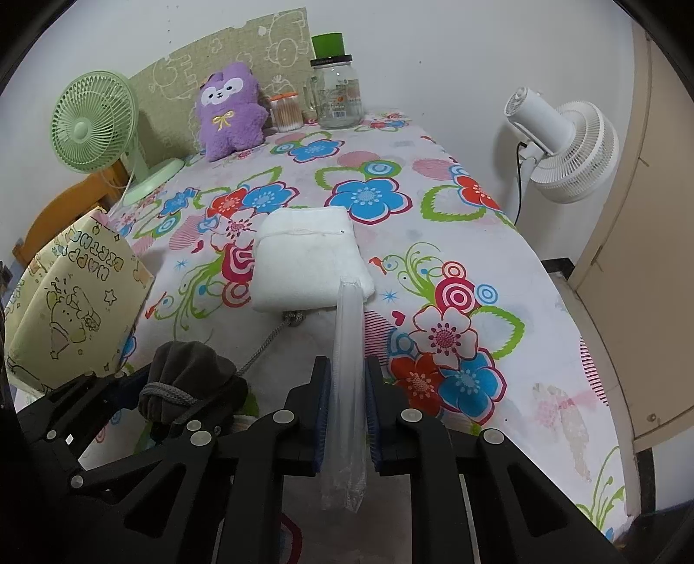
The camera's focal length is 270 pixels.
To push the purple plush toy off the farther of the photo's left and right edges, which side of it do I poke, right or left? Left.
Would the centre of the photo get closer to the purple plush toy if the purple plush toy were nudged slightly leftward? No.
